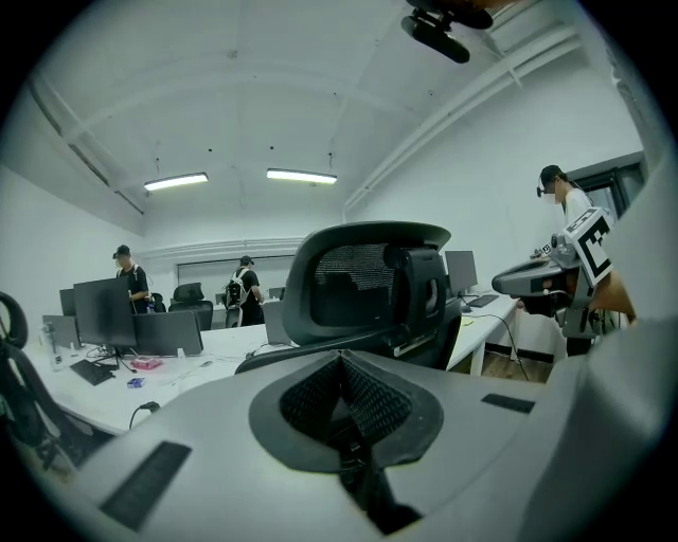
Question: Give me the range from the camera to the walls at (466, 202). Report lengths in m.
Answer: Roughly 1.582 m

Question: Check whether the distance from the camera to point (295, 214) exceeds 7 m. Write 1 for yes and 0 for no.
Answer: 0

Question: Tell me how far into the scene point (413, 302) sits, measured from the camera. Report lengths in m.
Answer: Roughly 0.175 m

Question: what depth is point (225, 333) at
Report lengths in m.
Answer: Roughly 1.032 m

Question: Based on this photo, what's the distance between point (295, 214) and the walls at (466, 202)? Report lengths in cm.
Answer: Roughly 337.3 cm

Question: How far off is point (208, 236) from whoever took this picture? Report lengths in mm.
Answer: Roughly 2877 mm

